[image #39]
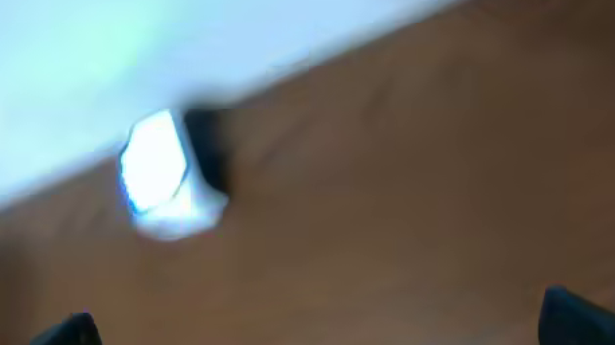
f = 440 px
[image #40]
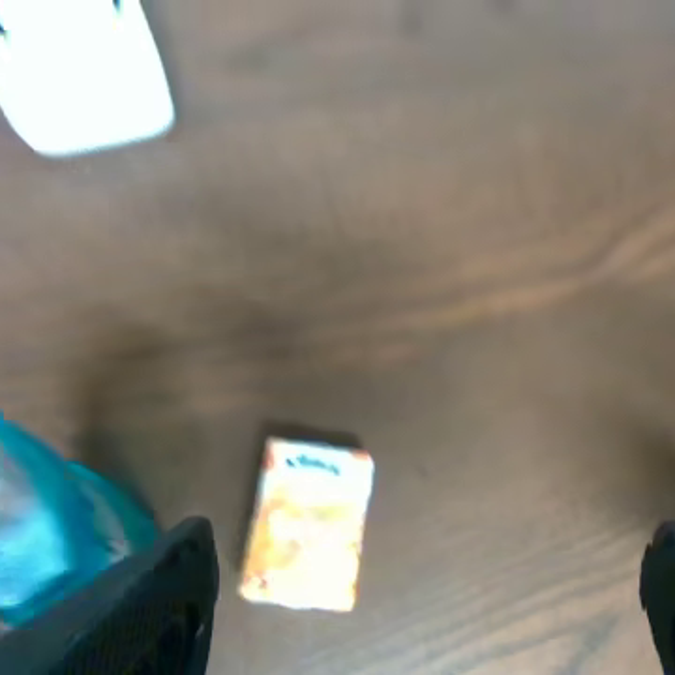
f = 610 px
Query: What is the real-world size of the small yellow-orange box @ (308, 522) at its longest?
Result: About 3.7 inches.
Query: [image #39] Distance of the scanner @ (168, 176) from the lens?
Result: 19.0 inches.
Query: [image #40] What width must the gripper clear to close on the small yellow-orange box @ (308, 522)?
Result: My estimate is 2.1 inches.
